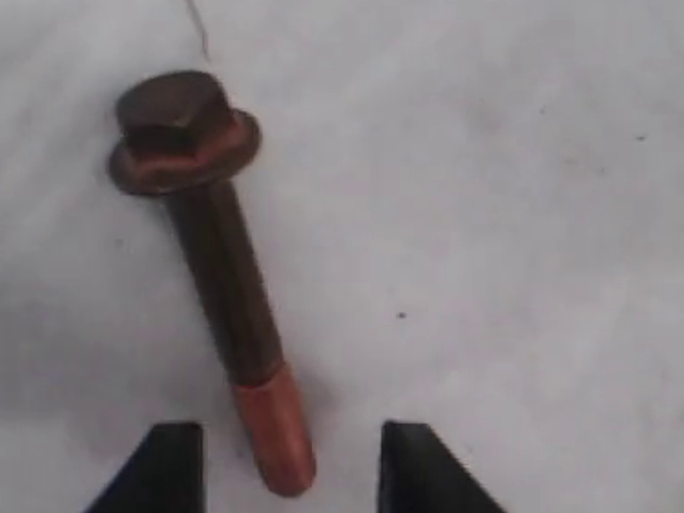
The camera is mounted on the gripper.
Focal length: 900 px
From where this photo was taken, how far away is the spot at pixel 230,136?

~11.7 centimeters

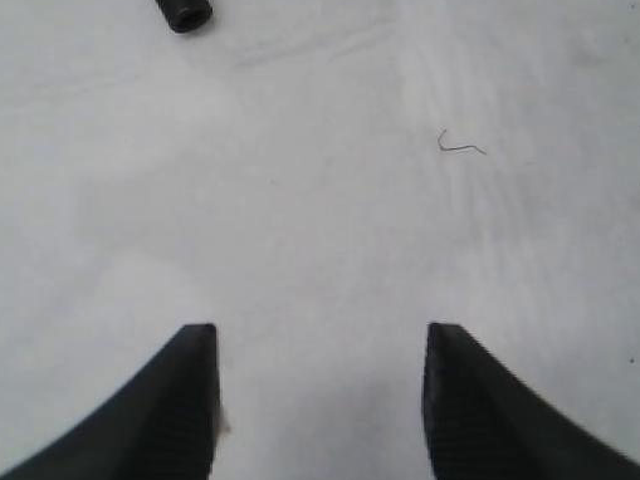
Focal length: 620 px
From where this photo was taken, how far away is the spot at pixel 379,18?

~24.9 centimeters

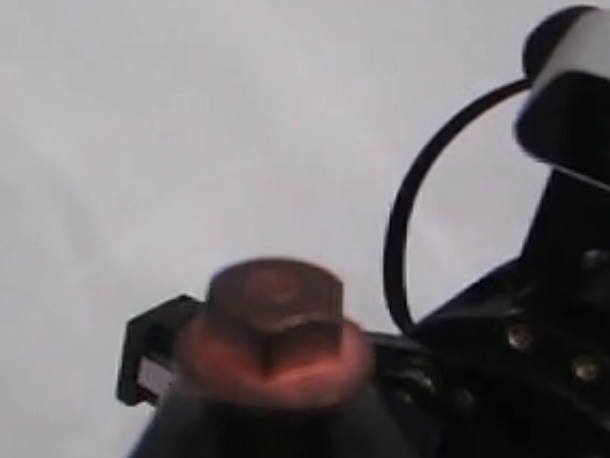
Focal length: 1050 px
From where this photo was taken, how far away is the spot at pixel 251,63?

~71.0 centimeters

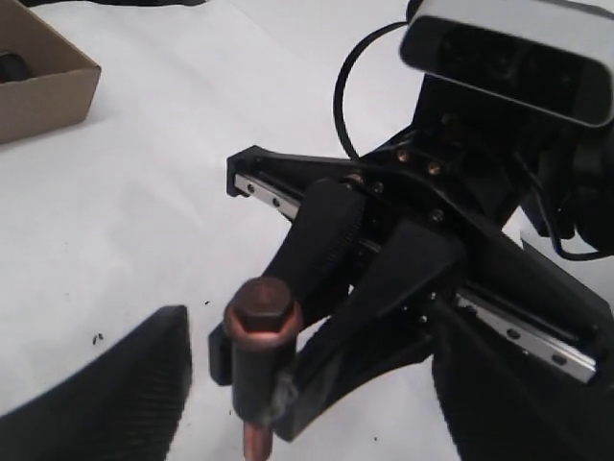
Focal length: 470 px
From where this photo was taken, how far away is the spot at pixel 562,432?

~6.6 centimeters

